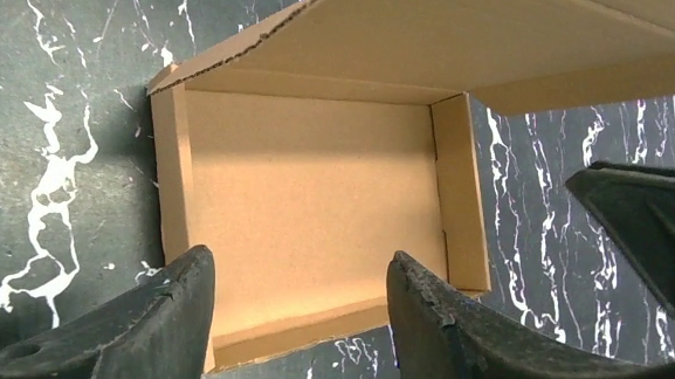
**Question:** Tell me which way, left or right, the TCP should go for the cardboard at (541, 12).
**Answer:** Right.

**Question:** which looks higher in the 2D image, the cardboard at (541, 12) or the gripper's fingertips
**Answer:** The cardboard at (541, 12).

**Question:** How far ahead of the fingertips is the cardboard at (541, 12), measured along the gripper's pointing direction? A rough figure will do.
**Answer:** Approximately 7 centimeters.

